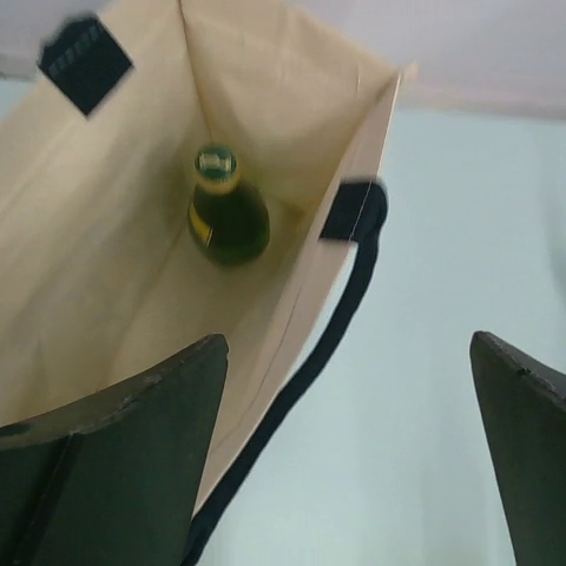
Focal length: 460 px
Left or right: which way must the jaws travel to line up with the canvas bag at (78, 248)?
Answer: Left
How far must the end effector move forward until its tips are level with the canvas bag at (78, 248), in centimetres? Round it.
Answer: Around 12 cm
